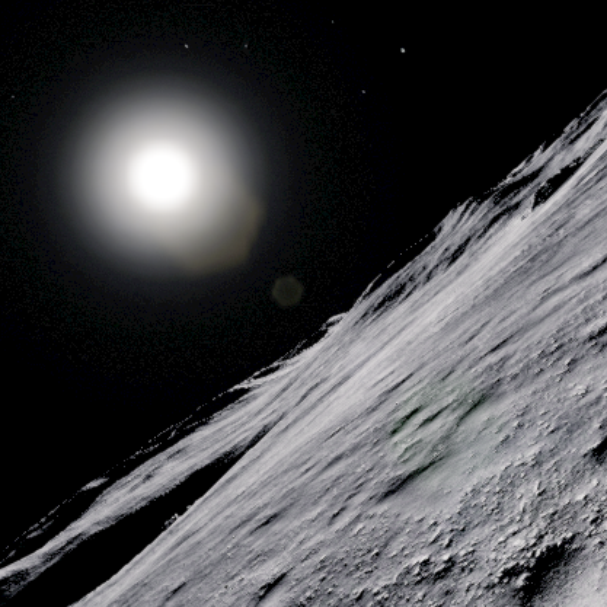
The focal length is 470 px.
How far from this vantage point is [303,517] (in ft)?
25.7

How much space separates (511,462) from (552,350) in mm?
2747

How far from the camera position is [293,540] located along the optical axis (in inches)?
281

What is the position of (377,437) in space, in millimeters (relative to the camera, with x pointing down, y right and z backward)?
(2701, 1503, -9127)

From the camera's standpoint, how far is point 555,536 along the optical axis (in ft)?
10.9

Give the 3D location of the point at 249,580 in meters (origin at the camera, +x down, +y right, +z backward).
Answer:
(4.20, -0.80, -6.91)

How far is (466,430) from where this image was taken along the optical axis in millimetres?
6313

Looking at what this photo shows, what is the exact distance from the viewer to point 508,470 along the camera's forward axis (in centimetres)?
459

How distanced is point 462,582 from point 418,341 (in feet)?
48.3

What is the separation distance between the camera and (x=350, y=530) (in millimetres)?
5981

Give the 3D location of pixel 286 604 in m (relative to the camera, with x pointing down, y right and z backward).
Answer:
(3.56, -0.19, -5.35)

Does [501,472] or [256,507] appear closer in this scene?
[501,472]

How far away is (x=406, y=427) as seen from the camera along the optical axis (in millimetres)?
8384

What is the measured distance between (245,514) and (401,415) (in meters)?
4.76

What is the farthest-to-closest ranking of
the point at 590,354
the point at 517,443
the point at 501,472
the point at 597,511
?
the point at 590,354 → the point at 517,443 → the point at 501,472 → the point at 597,511

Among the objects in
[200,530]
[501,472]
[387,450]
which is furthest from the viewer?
[200,530]

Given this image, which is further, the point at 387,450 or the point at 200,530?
the point at 200,530

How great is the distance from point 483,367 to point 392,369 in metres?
7.75

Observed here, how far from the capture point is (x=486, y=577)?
3.44m

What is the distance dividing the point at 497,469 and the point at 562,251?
10477mm

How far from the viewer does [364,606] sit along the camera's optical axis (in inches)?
166

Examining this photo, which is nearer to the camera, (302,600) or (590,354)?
(302,600)

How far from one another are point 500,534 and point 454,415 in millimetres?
3470
